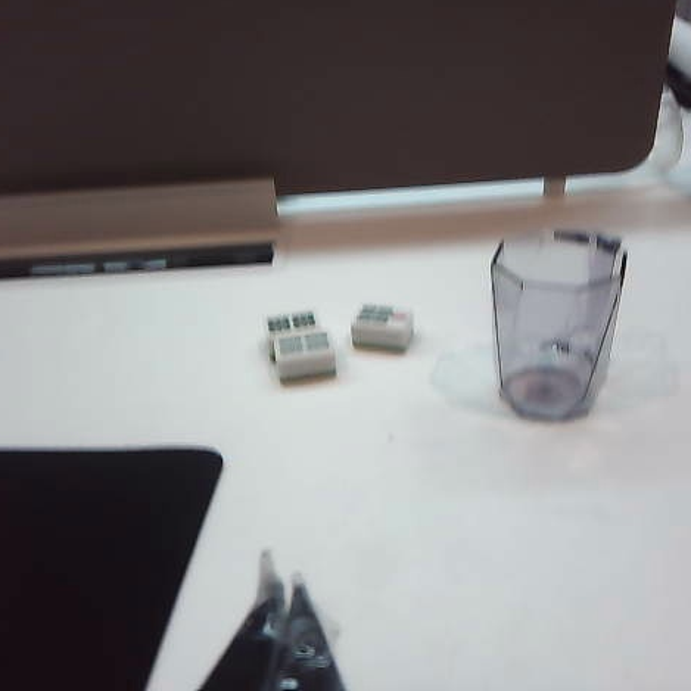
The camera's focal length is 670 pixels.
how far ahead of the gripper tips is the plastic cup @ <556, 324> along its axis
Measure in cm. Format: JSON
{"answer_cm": 29.0}

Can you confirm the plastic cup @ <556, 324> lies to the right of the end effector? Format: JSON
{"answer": true}

